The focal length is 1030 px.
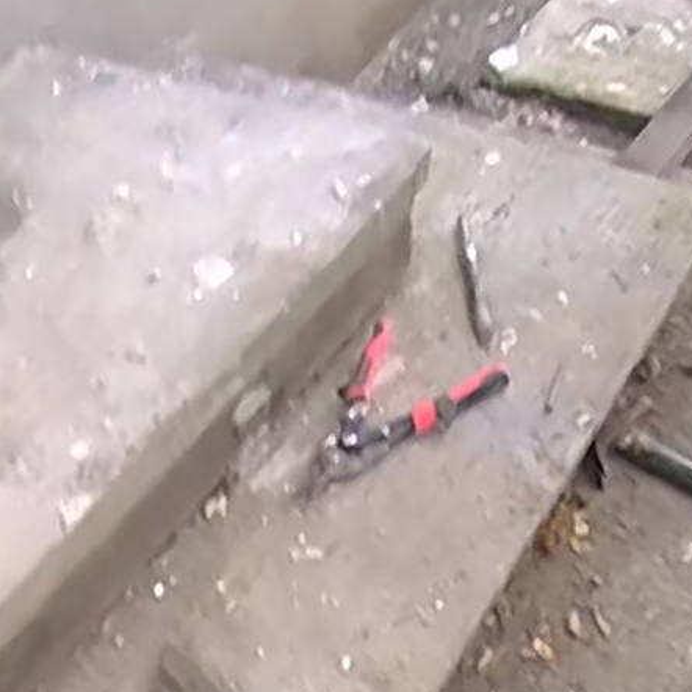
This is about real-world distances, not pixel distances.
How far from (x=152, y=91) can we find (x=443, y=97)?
78.5 centimetres

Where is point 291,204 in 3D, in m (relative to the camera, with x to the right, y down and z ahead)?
(-0.051, -0.134, 0.998)

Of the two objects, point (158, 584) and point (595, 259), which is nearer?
point (158, 584)

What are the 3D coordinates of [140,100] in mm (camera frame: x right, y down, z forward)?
(-231, -274, 1191)

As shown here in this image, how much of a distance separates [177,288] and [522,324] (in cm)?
35.6

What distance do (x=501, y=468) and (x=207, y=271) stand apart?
31.7 centimetres

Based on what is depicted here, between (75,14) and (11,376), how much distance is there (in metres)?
0.661

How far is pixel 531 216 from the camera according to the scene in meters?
1.168

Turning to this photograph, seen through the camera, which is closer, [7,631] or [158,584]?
[7,631]

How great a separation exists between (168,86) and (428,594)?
0.686 metres

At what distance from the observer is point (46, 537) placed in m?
0.740

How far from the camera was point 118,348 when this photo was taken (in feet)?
2.873

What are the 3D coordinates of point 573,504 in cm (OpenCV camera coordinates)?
(23.4, 16.3, 104.5)

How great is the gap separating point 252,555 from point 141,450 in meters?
0.150

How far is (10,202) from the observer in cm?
101.4

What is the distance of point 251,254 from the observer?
948mm

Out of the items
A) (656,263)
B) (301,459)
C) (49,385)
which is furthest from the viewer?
(656,263)

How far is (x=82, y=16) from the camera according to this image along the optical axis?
1.357 m

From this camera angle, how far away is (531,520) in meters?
0.879

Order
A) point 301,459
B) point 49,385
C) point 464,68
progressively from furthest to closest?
point 464,68 → point 301,459 → point 49,385

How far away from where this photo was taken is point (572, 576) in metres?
1.001

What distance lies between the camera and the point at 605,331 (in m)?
1.026

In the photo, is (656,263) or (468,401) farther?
(656,263)
